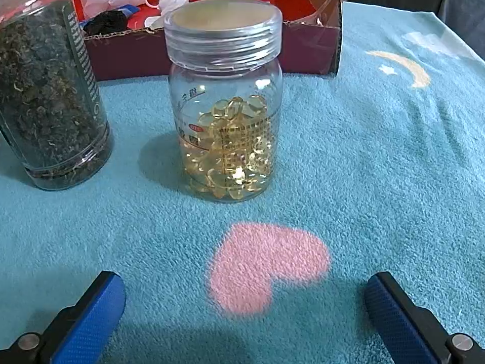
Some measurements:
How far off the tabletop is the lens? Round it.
Approximately 0.11 m.

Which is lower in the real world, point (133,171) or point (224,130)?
Point (133,171).

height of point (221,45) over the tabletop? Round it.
Approximately 0.07 m.

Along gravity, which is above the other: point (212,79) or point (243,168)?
Point (212,79).

